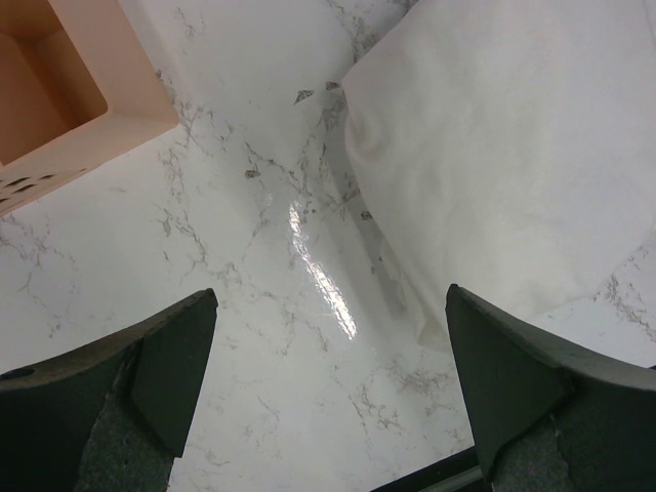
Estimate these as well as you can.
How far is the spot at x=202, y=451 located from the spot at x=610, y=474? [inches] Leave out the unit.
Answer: 13.2
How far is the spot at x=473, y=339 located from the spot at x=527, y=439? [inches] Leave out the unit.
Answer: 1.4
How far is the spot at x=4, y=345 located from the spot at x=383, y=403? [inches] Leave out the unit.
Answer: 11.7
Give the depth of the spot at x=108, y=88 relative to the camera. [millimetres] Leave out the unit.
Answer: 185
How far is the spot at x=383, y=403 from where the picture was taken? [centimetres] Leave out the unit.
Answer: 32.3
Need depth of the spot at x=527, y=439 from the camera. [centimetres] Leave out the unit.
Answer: 8.7
